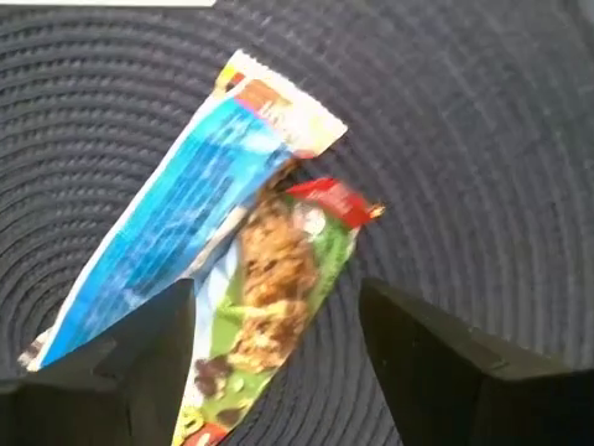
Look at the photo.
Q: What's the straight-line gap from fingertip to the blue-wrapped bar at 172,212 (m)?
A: Around 0.037 m.
